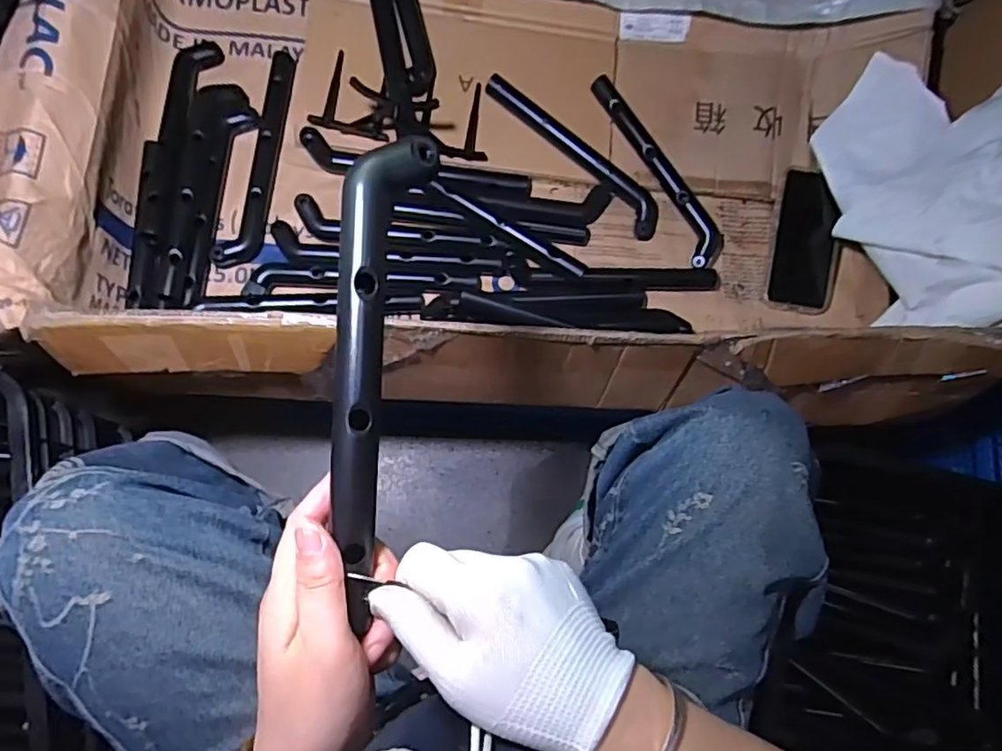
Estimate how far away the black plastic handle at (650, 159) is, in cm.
69.8
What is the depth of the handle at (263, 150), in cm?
64.6
